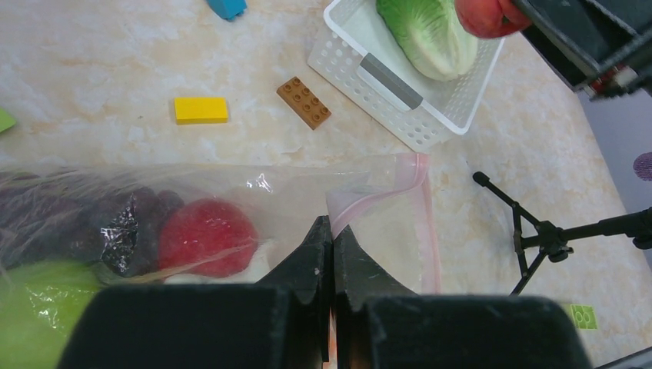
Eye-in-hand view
1. Tell me if the red fruit at pixel (207, 237) is wider than 14cm.
no
2. From where this photo was taken, how far away is the green lime at pixel (39, 307), in cm? Digits only.
24
3. Camera distance of the red fruit at pixel (207, 237), in cm? Digits only.
28
